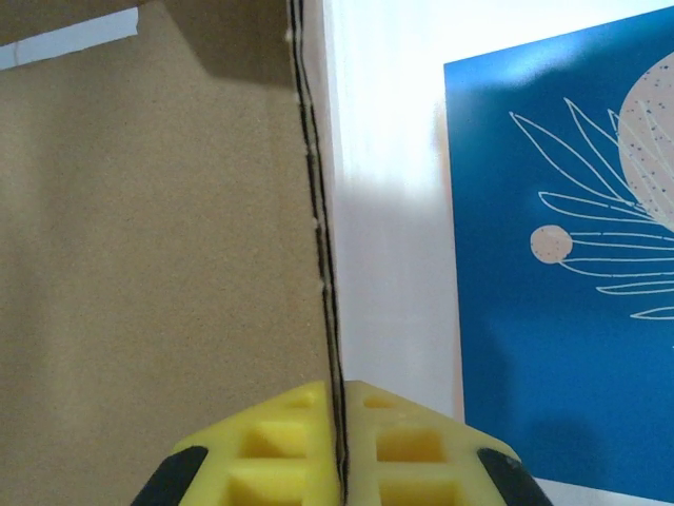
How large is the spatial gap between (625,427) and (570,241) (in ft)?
0.563

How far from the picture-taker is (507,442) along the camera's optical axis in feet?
1.351

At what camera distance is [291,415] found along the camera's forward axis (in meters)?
0.074

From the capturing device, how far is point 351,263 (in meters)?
0.477

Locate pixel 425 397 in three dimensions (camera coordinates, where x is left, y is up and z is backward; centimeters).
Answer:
(-9.9, -15.7, -44.7)

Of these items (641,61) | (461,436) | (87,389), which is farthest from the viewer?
(641,61)

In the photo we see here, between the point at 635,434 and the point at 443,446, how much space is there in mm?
408

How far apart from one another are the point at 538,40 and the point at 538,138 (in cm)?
9.0

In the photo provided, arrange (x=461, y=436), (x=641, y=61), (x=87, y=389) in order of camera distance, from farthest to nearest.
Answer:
(x=641, y=61), (x=87, y=389), (x=461, y=436)

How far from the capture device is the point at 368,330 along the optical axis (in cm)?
47.3

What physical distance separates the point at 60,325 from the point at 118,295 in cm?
2.3

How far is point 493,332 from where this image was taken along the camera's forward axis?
16.21 inches

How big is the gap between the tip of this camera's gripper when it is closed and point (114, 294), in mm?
77

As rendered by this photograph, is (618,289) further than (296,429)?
Yes

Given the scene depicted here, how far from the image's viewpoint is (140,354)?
0.123 m

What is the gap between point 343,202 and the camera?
47.7cm

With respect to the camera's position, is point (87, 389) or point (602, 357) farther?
point (602, 357)

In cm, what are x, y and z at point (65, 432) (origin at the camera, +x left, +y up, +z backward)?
(8.4, -5.6, -12.8)

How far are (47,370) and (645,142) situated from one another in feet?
1.428

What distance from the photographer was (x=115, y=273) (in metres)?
0.124

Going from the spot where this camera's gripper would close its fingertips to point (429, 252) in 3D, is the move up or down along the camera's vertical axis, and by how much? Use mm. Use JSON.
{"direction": "up", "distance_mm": 34}

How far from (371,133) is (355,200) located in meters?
0.076

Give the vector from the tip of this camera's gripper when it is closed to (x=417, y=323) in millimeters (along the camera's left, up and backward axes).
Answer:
(-88, -42, -353)

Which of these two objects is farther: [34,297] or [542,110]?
[542,110]

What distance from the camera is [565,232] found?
378 millimetres

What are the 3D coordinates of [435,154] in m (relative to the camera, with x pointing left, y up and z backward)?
(-0.104, 0.102, -0.427)

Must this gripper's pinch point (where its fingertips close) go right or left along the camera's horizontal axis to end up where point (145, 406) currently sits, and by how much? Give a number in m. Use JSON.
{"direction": "left", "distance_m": 0.058}
